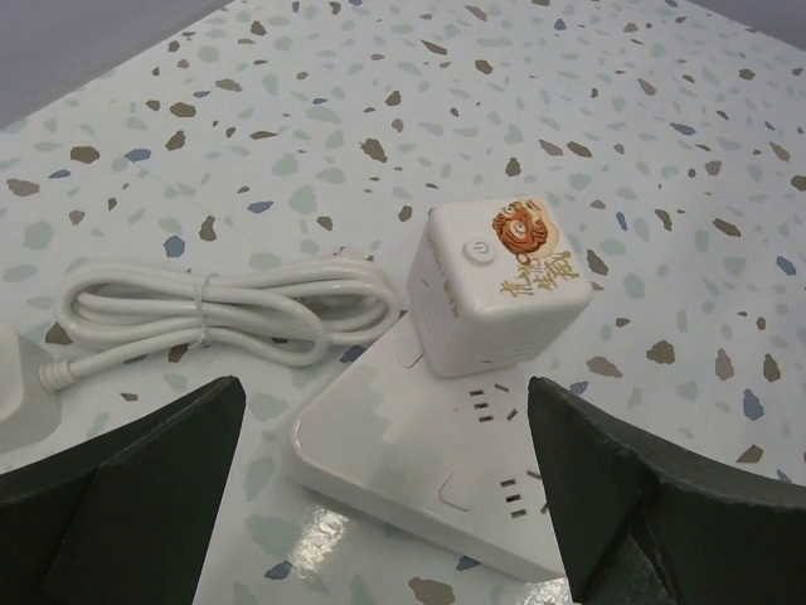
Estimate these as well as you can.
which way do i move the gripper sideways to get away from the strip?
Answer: Left
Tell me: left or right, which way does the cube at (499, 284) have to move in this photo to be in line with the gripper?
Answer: Left
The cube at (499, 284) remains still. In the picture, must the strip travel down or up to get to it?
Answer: Up
